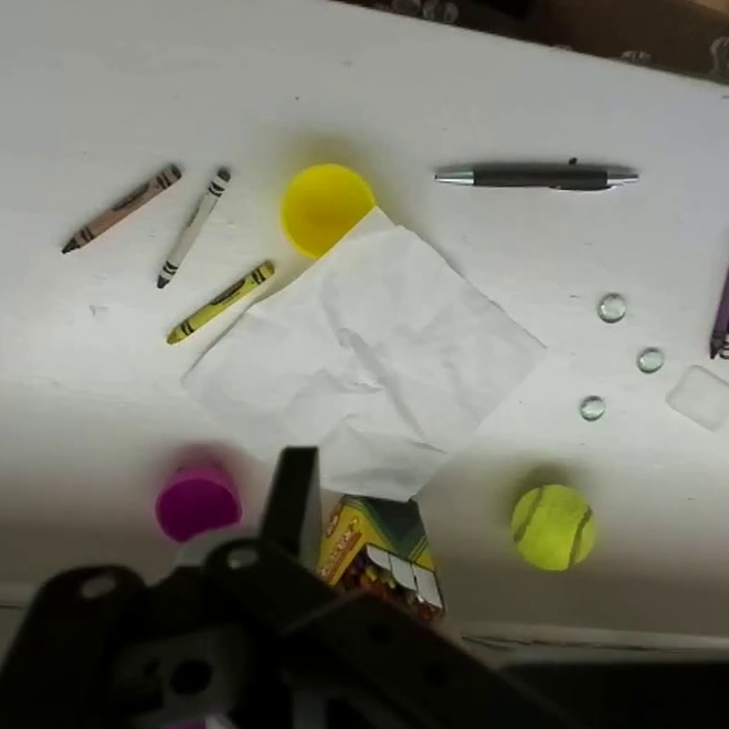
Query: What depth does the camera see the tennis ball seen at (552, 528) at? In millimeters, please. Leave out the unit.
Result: 618
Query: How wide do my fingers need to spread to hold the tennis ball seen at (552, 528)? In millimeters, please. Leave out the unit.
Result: 65
